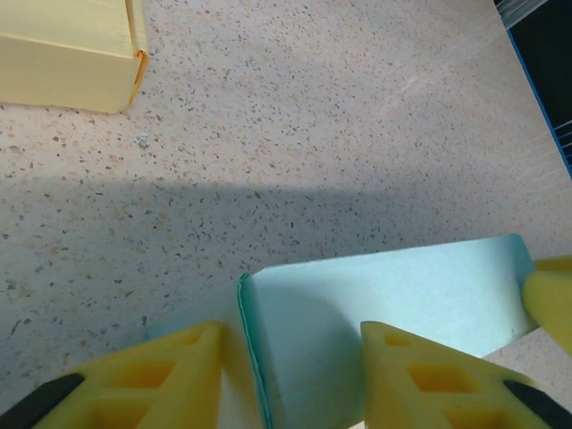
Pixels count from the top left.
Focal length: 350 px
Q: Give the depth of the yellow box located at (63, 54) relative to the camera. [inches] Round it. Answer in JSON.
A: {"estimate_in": 6}
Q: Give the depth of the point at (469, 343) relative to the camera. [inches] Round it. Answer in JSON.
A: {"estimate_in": 5}
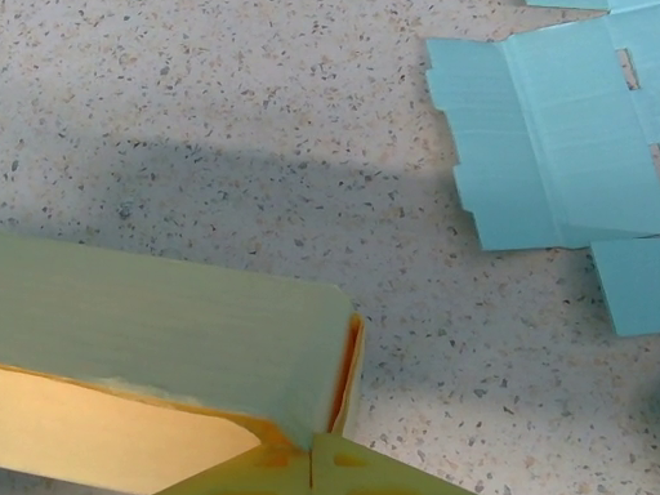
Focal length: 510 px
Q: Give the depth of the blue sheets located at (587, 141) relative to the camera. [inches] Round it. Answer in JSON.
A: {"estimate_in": 8}
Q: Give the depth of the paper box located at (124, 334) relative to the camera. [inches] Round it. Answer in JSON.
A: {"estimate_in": 3}
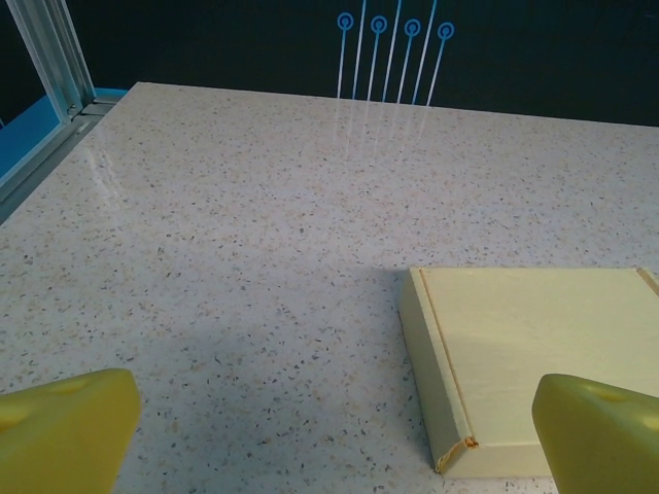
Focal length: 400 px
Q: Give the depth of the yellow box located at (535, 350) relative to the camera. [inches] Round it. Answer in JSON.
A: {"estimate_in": 8}
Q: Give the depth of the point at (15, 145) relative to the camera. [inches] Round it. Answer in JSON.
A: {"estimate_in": 16}
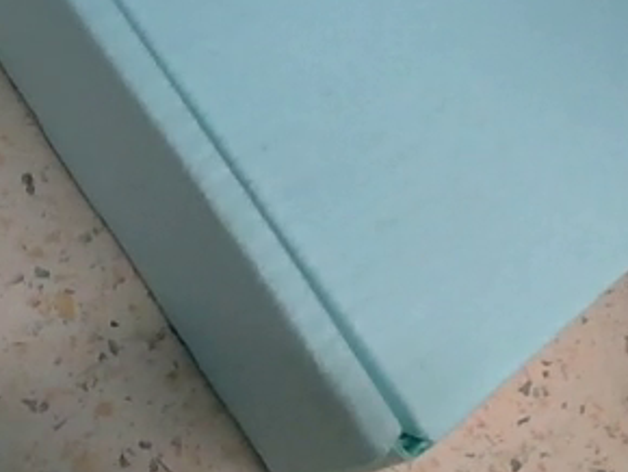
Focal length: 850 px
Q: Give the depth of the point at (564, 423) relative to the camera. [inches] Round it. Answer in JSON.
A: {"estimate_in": 7}
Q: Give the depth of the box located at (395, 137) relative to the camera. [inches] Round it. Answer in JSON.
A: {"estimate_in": 6}
